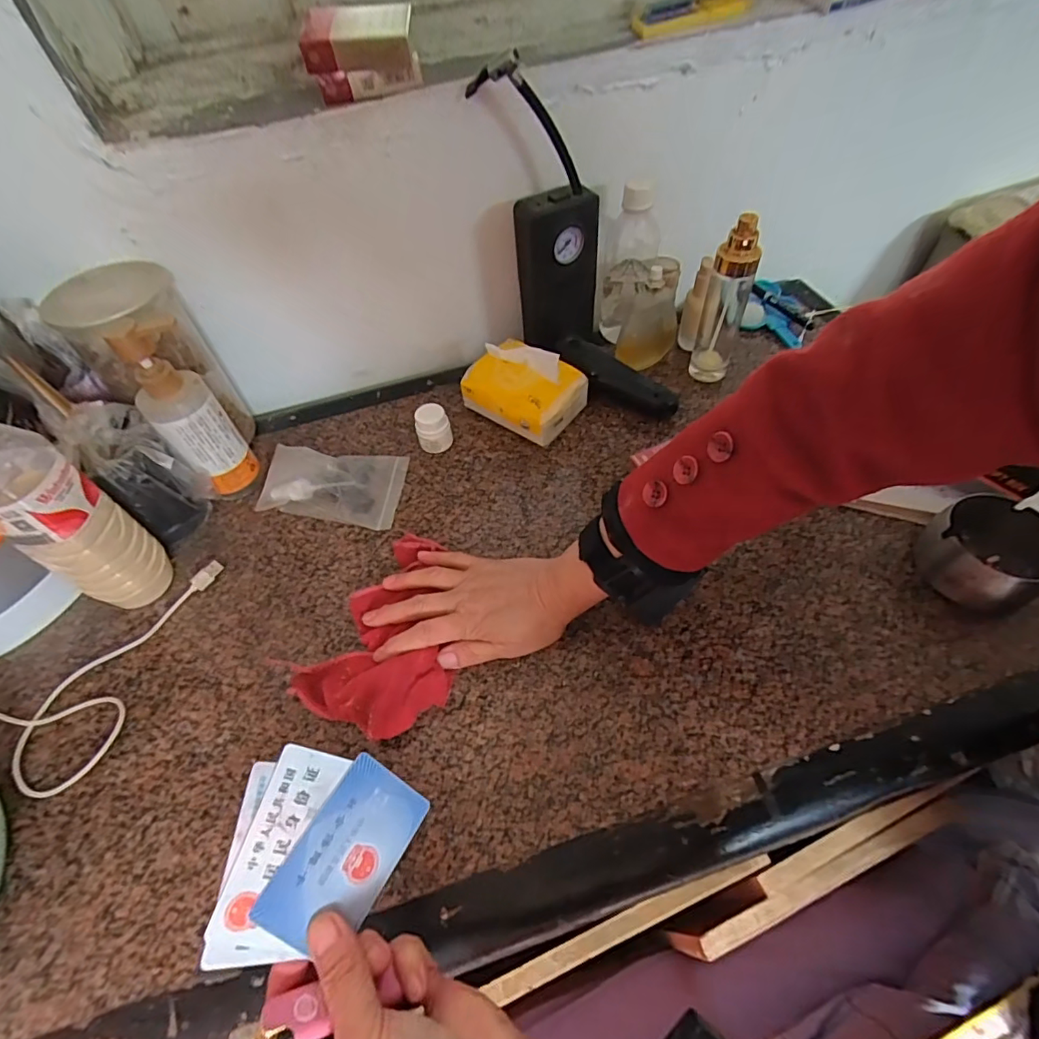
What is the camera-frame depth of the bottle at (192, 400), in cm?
49.7
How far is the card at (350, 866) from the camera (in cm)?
27.7
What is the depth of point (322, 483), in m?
0.534
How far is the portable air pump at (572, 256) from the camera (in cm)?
52.1
